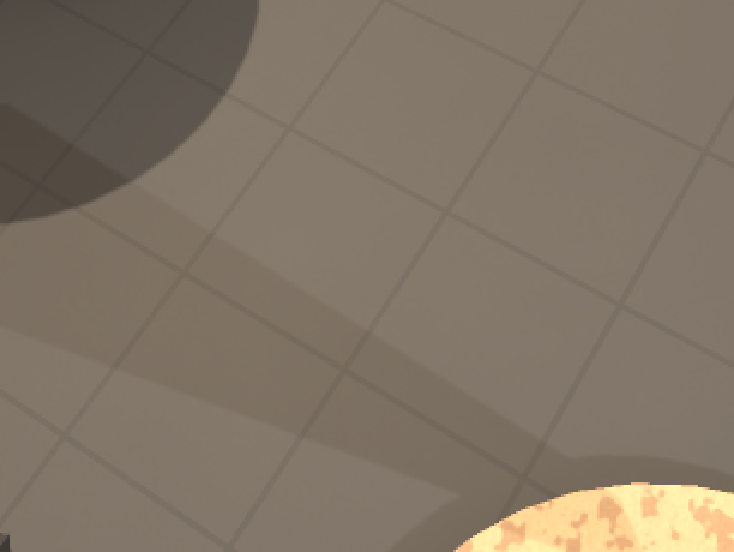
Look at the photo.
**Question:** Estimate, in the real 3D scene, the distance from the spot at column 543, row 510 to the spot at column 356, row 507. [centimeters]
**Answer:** Somewhere around 3 cm.

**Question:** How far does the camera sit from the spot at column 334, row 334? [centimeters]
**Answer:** 16 cm or so.

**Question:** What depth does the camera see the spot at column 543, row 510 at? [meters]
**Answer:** Approximately 0.14 m.

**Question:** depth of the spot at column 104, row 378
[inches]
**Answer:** 6 in from the camera.

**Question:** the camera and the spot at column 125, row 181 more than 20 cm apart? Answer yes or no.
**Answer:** no

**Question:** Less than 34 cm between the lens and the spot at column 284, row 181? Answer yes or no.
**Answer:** yes

